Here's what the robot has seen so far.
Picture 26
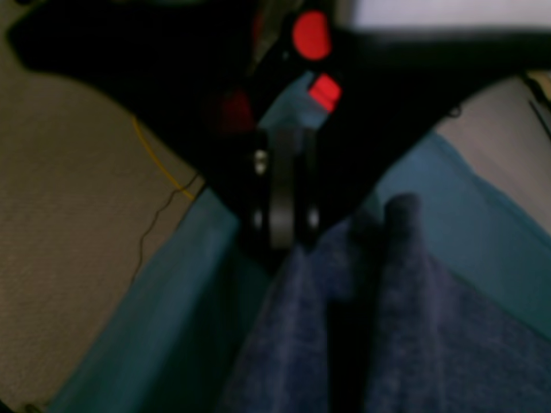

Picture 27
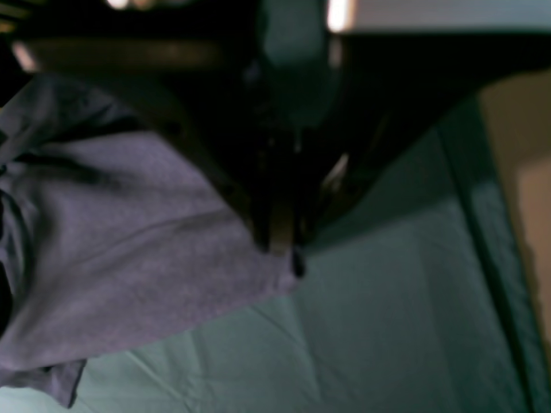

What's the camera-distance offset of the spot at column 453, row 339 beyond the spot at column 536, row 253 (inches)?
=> 1 in
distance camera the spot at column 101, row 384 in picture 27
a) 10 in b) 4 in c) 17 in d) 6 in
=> c) 17 in
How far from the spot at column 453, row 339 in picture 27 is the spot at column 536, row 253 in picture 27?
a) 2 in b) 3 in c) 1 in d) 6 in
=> b) 3 in
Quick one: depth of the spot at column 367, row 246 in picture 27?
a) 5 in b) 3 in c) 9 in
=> c) 9 in
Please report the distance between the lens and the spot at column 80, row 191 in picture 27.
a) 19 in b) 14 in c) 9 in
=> b) 14 in
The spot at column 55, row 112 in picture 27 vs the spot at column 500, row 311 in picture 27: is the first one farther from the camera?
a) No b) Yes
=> b) Yes
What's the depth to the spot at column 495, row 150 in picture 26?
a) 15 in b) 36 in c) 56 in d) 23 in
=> a) 15 in
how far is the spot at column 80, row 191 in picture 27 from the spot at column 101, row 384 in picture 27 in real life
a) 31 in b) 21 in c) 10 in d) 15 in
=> c) 10 in
